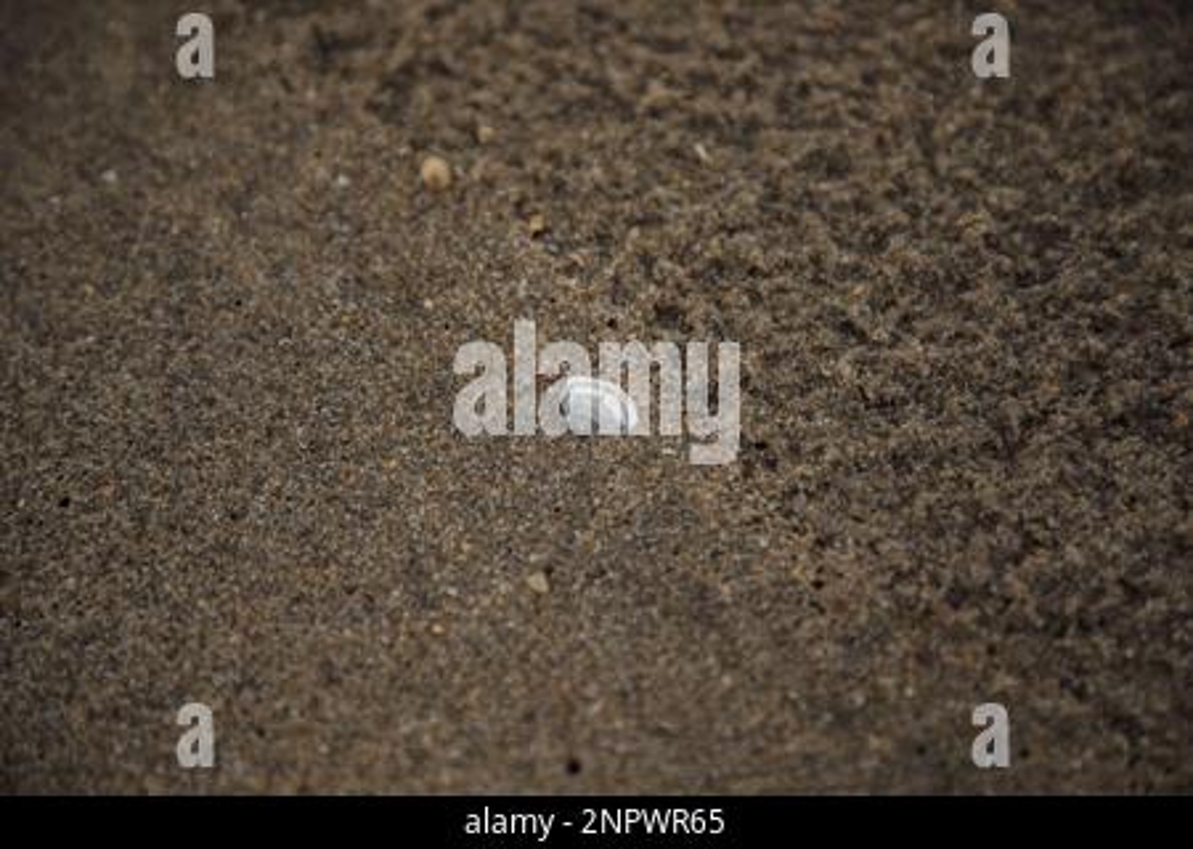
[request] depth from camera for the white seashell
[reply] 0.476 m
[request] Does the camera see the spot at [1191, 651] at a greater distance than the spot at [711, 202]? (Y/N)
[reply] N
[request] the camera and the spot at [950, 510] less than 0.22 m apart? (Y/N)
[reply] N
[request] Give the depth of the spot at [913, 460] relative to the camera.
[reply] 0.472 m
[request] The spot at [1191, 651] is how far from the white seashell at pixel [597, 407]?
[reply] 0.172 m
